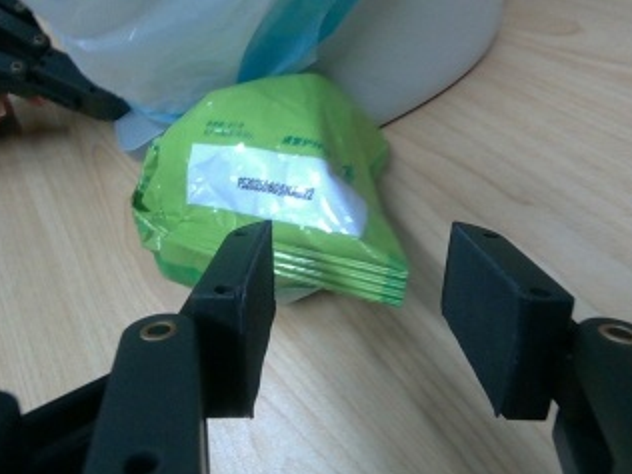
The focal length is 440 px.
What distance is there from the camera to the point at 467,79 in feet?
0.695

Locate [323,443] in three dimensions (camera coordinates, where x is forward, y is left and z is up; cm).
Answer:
(14.5, -0.2, -6.9)

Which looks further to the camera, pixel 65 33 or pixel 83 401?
pixel 65 33

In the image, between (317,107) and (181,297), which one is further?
(181,297)

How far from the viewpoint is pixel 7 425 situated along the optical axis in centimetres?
5.3

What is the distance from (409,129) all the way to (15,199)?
0.769ft

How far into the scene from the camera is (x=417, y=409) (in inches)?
5.61

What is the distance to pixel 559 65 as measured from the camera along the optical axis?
201 millimetres

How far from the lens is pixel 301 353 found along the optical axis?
163 millimetres

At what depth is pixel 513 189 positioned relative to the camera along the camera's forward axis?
6.87 inches

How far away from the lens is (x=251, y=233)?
9.4cm

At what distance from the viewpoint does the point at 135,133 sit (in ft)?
0.752

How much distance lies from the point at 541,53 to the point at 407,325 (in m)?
0.151

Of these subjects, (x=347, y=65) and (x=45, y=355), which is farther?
(x=45, y=355)

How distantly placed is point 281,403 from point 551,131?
6.15 inches

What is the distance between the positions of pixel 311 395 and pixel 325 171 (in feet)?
0.265

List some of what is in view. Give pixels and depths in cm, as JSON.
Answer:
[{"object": "crumpled green snack packet", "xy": [277, 199], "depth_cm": 13.0}]

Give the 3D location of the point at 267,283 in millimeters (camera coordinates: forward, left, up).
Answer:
(93, 10, -10)
